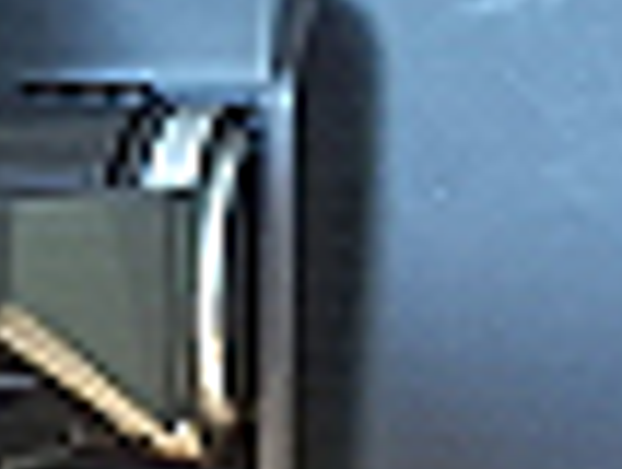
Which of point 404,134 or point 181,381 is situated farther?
point 404,134

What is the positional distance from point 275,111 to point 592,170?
0.379ft

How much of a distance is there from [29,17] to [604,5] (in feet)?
0.801

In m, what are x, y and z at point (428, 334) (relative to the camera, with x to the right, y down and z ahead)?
(0.041, 0.035, 0.396)

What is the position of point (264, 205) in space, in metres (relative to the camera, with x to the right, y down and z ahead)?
(-0.017, -0.010, 0.369)

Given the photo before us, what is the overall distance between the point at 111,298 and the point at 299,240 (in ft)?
0.369

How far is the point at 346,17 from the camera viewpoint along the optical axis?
0.402 meters

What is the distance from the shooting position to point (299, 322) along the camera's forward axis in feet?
1.298

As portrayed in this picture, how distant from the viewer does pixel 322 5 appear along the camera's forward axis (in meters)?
0.403

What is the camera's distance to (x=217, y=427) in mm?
360

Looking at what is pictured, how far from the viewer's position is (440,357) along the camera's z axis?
0.395 metres

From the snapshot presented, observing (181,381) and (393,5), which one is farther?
(393,5)

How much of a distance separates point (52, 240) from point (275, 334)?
4.75 inches

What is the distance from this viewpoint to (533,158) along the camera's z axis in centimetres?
39.4

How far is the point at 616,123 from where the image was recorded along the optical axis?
0.391 metres

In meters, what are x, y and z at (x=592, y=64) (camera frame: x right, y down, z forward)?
(0.101, -0.062, 0.392)

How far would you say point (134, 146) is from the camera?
1.097ft

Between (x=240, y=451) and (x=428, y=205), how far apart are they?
0.112 m

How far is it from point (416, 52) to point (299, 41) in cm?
4.4

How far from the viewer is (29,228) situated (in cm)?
26.3
